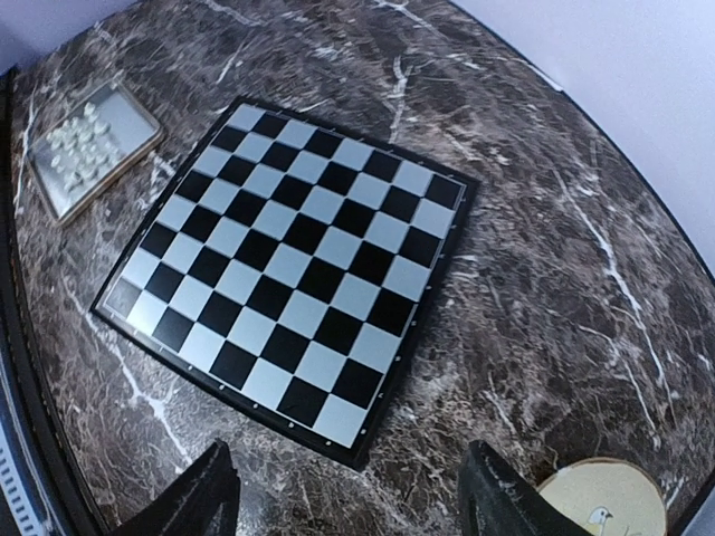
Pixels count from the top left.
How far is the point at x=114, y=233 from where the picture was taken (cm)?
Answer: ~35.1 cm
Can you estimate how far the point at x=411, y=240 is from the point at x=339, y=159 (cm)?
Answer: ~10.8 cm
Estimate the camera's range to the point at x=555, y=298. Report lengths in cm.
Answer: ~32.9 cm
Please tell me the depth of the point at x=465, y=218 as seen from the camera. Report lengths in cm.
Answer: ~34.0 cm
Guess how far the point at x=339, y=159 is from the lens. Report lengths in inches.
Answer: ~14.2 in
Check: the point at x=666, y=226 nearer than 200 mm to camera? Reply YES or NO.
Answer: NO
